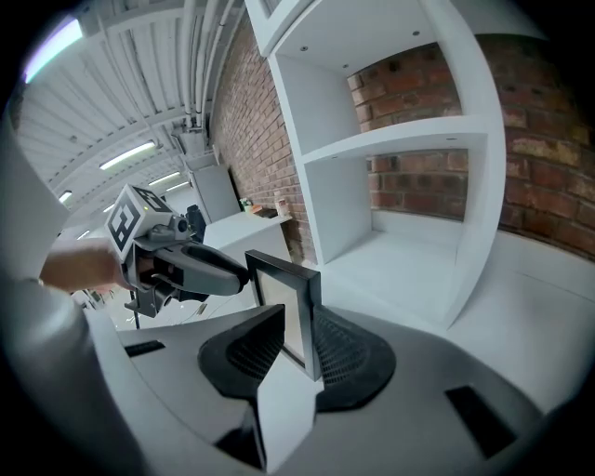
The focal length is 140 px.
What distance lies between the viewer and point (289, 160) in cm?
76.6

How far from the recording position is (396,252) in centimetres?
30.6

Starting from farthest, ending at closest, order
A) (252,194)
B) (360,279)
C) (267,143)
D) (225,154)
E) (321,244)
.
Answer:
(225,154), (252,194), (267,143), (321,244), (360,279)

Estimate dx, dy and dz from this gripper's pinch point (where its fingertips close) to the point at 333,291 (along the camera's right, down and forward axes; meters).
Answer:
(0.074, 0.058, 0.160)

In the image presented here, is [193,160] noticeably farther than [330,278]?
Yes

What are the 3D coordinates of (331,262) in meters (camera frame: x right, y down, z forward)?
(0.079, 0.065, 0.340)

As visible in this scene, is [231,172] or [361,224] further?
[231,172]

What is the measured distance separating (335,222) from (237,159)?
1699 mm

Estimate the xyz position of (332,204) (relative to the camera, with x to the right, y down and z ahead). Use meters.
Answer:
(0.074, -0.074, 0.310)

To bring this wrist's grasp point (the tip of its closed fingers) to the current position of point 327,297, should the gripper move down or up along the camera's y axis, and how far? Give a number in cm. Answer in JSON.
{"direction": "down", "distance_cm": 6.7}

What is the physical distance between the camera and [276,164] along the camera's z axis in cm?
89.0

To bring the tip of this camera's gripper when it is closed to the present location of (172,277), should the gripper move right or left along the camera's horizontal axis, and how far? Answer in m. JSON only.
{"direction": "left", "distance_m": 0.132}

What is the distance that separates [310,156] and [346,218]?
18.4 centimetres

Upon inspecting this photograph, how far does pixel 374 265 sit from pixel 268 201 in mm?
1149

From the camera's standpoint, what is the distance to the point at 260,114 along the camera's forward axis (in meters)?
0.773

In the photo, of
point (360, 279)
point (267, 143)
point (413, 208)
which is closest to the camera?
point (360, 279)

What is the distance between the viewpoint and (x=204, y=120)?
6.255 feet

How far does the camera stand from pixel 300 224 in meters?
0.973

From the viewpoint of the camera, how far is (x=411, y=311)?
17.4 cm

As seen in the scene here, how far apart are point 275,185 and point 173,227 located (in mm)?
956

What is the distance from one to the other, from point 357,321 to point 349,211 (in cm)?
25.5

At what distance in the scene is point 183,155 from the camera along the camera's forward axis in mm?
2851

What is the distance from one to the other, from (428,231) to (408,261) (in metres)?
0.120

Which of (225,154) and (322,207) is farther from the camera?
(225,154)

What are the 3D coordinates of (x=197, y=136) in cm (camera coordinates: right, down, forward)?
(-222.2, -218.4, 225.6)

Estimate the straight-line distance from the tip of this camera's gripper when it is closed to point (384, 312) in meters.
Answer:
0.183

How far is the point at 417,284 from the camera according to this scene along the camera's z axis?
210 mm
